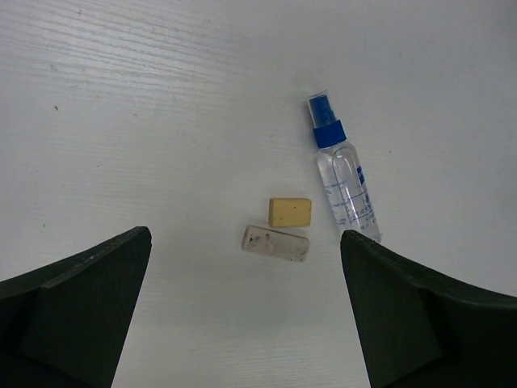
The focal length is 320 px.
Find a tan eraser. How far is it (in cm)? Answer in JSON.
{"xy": [287, 212], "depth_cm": 25.2}
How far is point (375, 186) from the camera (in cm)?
27.8
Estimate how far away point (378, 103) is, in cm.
26.6
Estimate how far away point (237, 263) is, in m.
0.260
